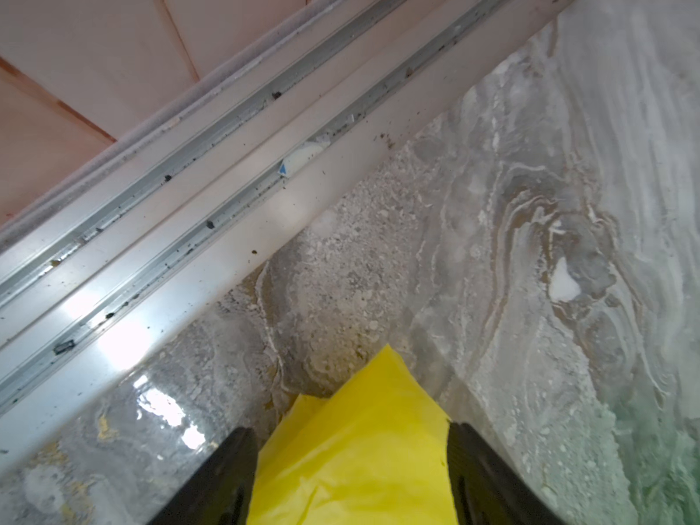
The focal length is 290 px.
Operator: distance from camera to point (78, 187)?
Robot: 13.9 cm
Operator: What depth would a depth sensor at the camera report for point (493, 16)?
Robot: 13.5 cm
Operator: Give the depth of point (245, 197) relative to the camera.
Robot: 12.9 cm
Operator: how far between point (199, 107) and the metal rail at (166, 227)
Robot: 5.8 cm
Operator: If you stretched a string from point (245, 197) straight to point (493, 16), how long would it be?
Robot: 13.7 cm
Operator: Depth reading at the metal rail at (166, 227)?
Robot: 13.0 cm
